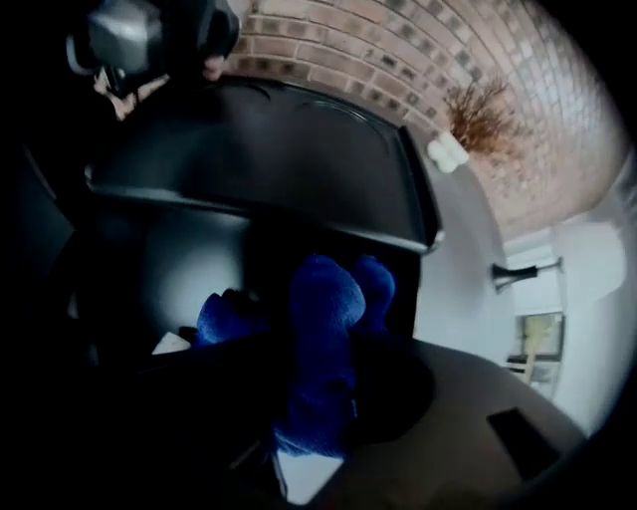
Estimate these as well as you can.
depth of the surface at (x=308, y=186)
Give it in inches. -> 2.8
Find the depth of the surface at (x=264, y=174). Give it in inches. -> 2.6
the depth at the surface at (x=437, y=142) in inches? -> 10.3
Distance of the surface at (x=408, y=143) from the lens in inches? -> 4.4
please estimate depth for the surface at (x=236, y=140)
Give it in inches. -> 2.6
